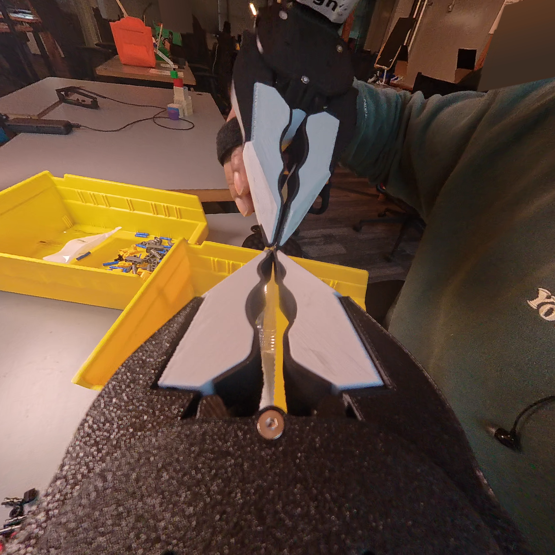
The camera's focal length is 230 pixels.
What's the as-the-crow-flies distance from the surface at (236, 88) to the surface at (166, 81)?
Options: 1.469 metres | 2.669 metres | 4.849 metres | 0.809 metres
2.669 metres
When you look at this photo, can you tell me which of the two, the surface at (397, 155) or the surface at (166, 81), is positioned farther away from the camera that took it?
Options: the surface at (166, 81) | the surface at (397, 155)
the surface at (166, 81)
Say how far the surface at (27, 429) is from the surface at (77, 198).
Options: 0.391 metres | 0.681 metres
0.391 metres
